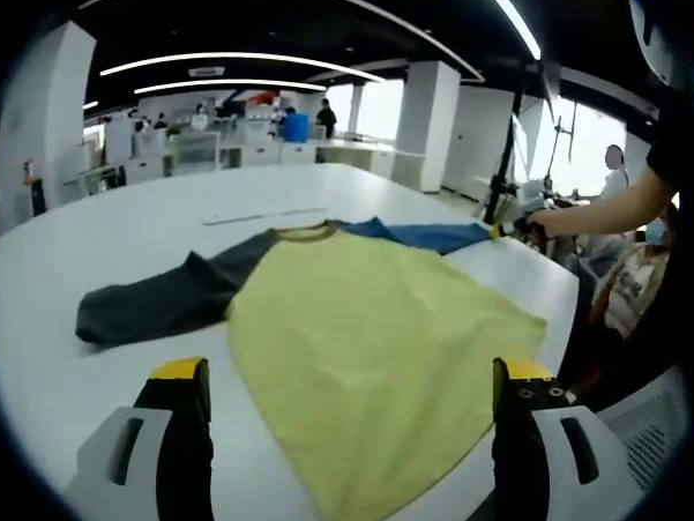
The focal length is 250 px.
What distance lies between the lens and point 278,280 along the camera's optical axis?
12.25 inches

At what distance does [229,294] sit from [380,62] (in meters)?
5.801

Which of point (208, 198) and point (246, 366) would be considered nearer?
point (246, 366)

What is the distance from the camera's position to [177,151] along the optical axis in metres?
1.608

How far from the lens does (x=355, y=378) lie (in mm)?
202

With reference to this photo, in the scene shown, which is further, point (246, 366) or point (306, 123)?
point (306, 123)

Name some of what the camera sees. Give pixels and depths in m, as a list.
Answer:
- yellow shirt (364, 334): 0.251 m

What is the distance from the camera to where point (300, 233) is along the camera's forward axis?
43.5 centimetres

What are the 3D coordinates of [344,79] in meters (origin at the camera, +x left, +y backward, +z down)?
(0.084, -5.380, -4.953)

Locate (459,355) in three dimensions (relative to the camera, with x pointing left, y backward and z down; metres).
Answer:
(-0.122, -0.233, 0.104)

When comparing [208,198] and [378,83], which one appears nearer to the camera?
[208,198]

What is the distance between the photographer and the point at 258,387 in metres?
0.180

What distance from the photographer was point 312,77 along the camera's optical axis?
548.2cm

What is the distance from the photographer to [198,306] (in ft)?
0.778

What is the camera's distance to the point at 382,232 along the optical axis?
1.567 ft

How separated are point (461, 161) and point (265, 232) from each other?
5.180m

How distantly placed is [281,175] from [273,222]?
0.471 m

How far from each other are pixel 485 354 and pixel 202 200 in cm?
68.4
